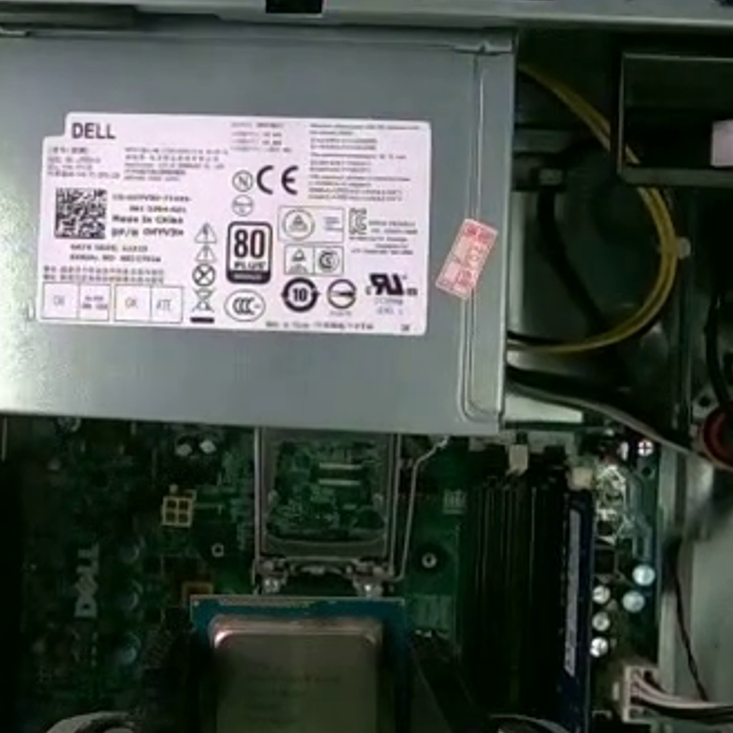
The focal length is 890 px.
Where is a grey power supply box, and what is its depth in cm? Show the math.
Pixel: (186, 132)
Edge pixels: (172, 419), (185, 30)
Span in pixels = √((185 − 172)² + (419 − 30)²) = 389 px
Physical span ≈ 7.8 cm
Distance from the camera = focal length × physical span ÷ span in pixels = 890 × 7.8 ÷ 389 = 17.8 cm
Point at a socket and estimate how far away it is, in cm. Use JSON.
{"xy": [329, 497], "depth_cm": 31.5}
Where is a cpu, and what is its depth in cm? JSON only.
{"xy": [296, 707], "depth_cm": 15.2}
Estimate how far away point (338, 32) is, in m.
0.175
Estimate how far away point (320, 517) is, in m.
0.315
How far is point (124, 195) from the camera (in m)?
0.177
